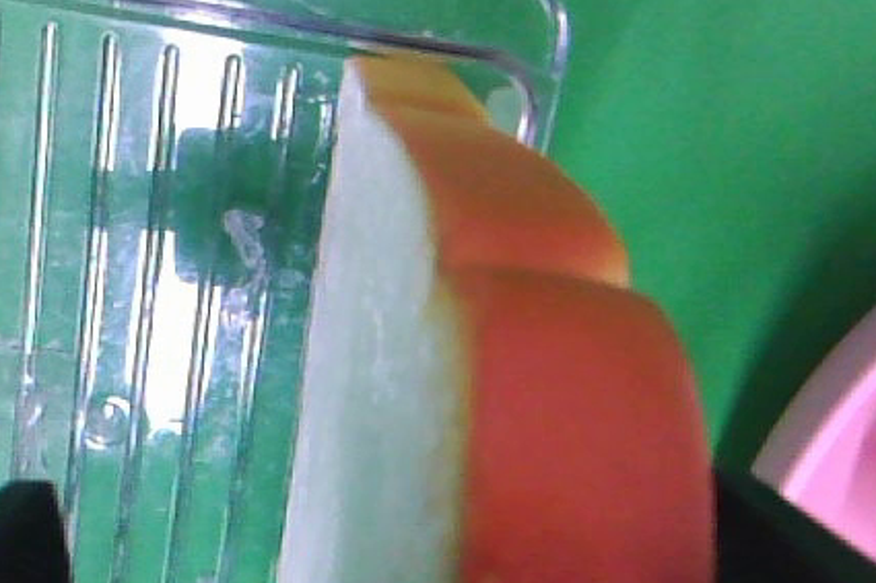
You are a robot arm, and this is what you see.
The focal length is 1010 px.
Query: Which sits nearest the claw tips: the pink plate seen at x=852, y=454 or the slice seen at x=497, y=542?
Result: Closest is the slice.
